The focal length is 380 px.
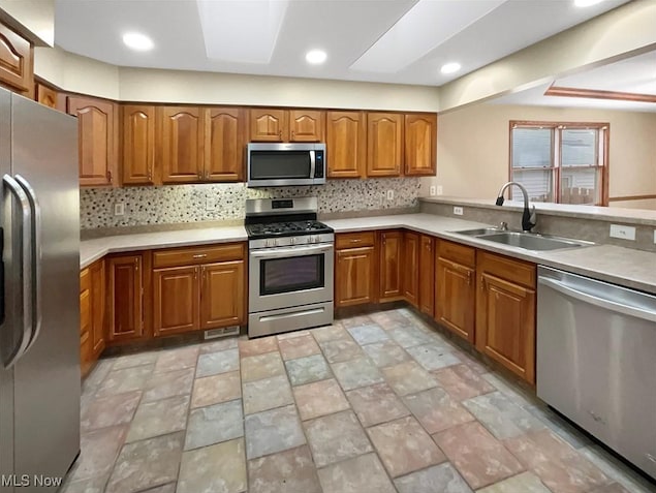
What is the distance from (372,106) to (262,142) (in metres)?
1.22

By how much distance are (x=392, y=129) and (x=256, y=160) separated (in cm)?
150

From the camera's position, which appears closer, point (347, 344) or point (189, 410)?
point (189, 410)

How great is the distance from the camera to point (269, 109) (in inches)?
139

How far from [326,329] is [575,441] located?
2.04 m

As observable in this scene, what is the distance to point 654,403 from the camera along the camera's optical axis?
1592 millimetres

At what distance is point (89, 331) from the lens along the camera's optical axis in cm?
253

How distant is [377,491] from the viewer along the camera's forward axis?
1.65 meters

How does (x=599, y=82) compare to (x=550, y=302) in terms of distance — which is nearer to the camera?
(x=550, y=302)

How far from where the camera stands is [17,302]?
1247 millimetres

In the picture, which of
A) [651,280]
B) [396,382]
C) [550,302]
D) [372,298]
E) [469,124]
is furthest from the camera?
[469,124]

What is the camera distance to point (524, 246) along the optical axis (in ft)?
10.0

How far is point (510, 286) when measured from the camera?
2396 mm

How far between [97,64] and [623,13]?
3584mm

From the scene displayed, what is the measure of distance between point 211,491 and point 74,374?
834 millimetres

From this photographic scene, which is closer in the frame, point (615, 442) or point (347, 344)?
point (615, 442)

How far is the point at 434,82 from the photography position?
388 cm

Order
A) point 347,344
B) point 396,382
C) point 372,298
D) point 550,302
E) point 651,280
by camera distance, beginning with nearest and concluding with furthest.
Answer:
point 651,280 < point 550,302 < point 396,382 < point 347,344 < point 372,298

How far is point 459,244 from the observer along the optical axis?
2.94 metres

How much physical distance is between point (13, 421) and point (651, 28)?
3.39 metres

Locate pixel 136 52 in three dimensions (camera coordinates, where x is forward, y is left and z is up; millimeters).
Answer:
(2782, 1410, 1434)

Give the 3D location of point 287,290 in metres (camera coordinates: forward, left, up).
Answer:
(3.41, 0.36, -0.40)

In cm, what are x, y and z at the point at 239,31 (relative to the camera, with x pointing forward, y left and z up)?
(254, 60, 145)
